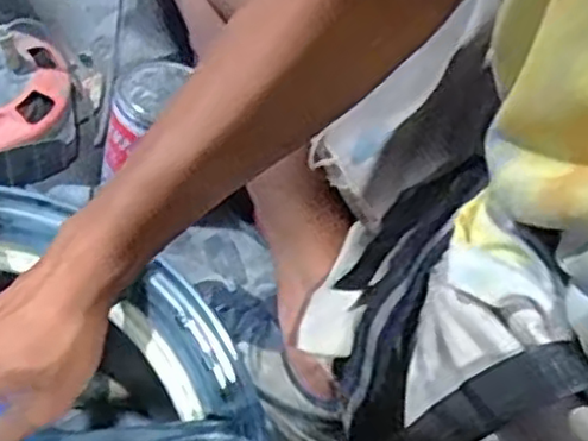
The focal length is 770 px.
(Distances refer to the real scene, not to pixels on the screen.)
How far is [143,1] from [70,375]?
56.8 centimetres

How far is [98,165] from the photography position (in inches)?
32.31

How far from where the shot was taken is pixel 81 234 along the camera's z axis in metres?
0.369

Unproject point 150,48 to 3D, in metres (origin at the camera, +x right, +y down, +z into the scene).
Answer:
(-0.163, -0.194, 0.854)

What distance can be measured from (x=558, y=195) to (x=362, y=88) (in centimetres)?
12.5

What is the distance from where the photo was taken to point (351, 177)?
507 mm

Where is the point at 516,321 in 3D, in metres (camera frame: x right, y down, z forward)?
(0.091, 0.044, 0.373)

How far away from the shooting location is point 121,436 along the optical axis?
1.437 feet

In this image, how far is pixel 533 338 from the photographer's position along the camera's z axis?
365 mm

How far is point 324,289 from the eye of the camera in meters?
0.580

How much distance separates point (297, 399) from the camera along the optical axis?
635 mm

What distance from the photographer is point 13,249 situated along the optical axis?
555 mm

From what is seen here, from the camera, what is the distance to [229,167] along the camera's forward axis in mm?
388

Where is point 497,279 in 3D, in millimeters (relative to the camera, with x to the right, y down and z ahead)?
(83, 26, 371)
